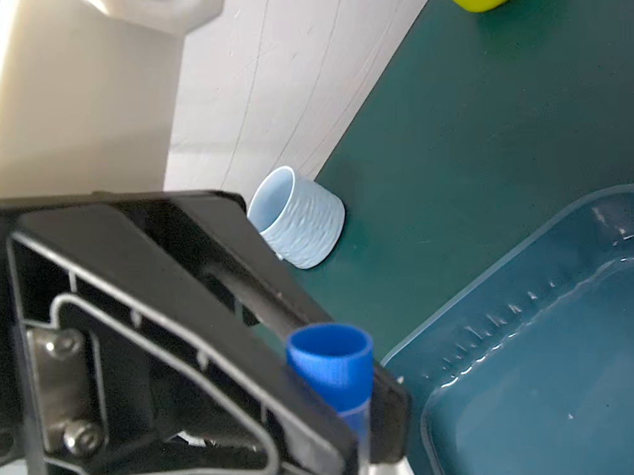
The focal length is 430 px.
The blue cap has a depth from the camera of 8.1 centimetres.
The real width of the blue cap is roughly 1.5 centimetres.
